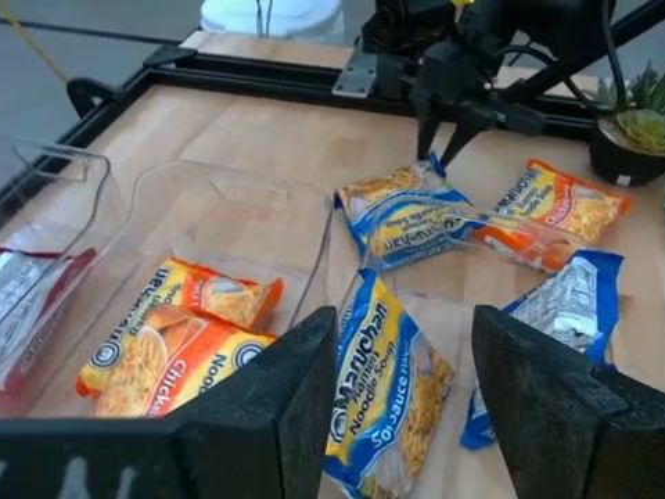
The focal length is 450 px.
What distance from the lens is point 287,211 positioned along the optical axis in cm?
49.7

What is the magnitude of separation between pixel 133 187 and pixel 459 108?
14.67 inches

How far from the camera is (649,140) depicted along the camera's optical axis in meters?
0.446

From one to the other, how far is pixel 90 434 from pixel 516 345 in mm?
68

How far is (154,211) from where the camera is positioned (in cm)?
50.6

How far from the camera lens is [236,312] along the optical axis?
1.206 feet

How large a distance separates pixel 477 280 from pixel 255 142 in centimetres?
33.3

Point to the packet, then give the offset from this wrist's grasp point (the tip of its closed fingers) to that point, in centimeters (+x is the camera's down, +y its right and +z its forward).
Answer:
(406,223), offset (-4.2, 4.4, 26.9)

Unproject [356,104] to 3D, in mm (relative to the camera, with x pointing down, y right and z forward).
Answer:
(-200, 34, 621)

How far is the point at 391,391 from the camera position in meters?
0.290

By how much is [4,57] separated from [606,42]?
3.270 m

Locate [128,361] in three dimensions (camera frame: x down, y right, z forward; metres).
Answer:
(0.077, -0.140, 0.318)

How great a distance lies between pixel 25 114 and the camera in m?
2.302

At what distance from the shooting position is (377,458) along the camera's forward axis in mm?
267

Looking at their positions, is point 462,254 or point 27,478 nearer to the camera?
point 27,478

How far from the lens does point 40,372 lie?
38.2cm

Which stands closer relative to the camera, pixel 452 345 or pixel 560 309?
pixel 560 309

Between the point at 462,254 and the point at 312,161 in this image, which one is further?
the point at 312,161
